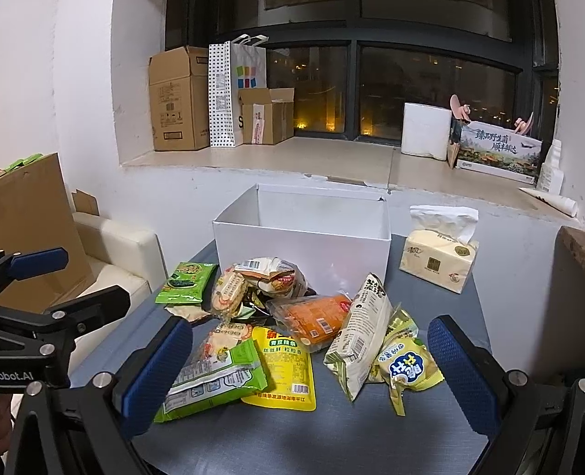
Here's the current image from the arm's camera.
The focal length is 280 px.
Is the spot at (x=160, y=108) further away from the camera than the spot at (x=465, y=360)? yes
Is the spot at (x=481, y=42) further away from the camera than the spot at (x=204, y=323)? yes
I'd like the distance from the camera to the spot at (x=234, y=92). 90.9 cm
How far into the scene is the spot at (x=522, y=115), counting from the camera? 76.0 cm
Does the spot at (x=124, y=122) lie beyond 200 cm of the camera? no
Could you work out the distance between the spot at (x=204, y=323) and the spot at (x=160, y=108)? 88.9 cm
